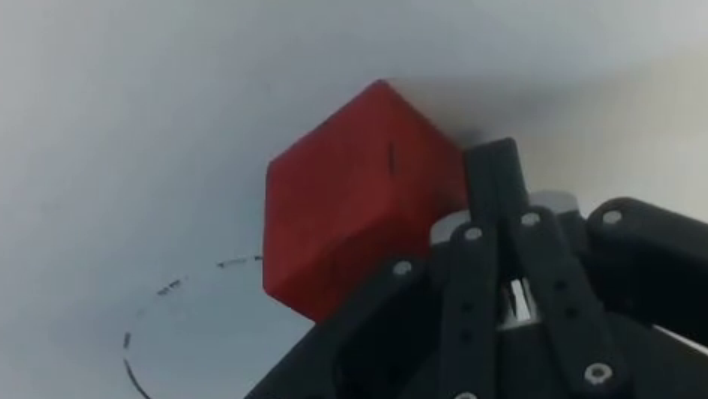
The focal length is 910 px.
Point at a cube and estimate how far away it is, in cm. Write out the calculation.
Pixel: (365, 212)
Edge pixels: (262, 272), (443, 133)
Apparent size = √((443 - 262)² + (272 - 133)²) = 228 px
Real size ≈ 6.6 cm
Distance from the camera = focal length · real size / apparent size = 910 · 6.6 / 228 = 26.3 cm
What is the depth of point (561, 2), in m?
0.240
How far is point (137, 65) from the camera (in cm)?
25.2
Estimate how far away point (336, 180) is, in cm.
26.1
